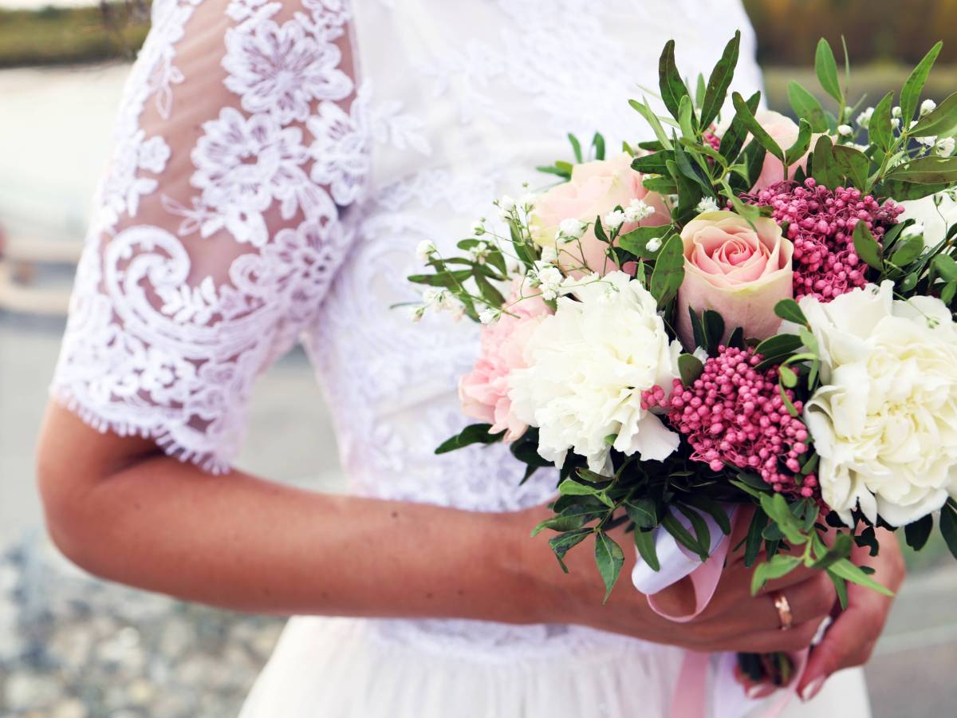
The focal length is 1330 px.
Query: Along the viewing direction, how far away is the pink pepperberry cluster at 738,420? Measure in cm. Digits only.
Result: 53.8
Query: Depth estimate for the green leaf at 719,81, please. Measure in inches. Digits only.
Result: 22.7
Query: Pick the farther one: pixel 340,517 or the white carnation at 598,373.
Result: pixel 340,517
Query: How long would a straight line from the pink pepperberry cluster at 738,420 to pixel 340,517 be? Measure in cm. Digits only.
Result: 31.5
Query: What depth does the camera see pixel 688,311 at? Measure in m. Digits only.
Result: 0.575
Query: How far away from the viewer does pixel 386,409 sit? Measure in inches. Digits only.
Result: 31.8
